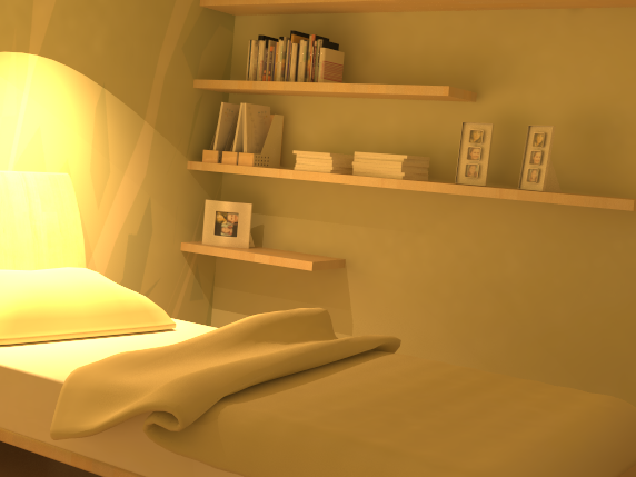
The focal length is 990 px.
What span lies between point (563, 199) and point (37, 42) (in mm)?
2152

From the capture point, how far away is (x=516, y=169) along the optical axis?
4257 mm

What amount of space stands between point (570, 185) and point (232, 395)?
2.14 m

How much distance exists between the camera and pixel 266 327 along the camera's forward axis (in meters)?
3.21

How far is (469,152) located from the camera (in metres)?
4.19

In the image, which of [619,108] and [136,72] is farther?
[136,72]

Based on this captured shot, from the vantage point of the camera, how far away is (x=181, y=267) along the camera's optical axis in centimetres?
483

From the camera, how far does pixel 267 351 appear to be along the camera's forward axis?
3.11m

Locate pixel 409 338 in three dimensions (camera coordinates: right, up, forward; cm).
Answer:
(41, -45, 453)

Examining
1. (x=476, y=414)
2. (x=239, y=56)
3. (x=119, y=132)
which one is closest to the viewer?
(x=476, y=414)

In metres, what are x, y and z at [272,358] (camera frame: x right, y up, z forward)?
(-0.12, -0.32, 2.68)

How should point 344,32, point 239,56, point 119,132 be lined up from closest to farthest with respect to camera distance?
point 119,132, point 344,32, point 239,56

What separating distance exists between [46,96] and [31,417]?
1658 millimetres

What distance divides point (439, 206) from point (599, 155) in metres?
0.72

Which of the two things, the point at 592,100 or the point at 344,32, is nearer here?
the point at 592,100

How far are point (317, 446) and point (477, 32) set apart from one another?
2602mm

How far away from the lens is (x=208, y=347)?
2.95 meters

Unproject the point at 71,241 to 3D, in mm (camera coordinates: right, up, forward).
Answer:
(-991, -16, 3915)

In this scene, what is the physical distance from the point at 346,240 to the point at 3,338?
205cm

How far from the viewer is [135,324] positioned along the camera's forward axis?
337cm

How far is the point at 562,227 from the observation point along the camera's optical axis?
417cm

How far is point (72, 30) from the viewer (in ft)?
13.1

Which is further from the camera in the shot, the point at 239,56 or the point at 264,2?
the point at 239,56
